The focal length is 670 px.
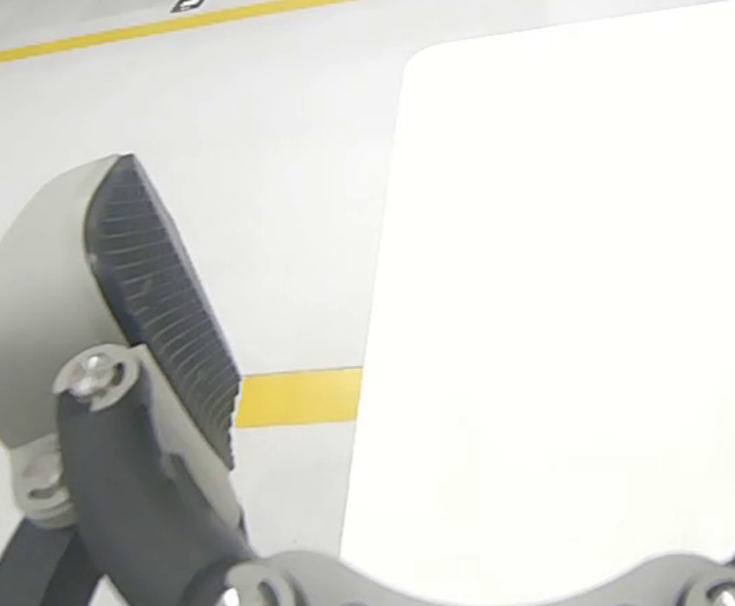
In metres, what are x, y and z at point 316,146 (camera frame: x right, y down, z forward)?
(-0.132, -0.398, 1.710)

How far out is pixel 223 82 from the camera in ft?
6.679

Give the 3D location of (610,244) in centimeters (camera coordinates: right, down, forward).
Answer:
(13.0, -3.0, 34.4)

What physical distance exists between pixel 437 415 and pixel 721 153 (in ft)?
0.735

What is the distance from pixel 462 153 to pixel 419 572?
9.69 inches

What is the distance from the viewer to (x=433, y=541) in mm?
293

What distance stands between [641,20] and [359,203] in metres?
1.111

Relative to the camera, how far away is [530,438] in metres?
0.302

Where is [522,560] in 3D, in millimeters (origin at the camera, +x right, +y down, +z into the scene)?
(62, 103, 277)

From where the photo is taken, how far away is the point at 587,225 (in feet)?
1.170

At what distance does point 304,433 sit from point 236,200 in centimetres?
67.6

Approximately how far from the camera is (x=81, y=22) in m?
2.621

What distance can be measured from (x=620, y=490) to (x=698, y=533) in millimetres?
34

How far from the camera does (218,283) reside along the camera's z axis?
1.521m

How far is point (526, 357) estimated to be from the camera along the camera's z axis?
0.325m

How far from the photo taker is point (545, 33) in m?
0.470

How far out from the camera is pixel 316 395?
1.278m
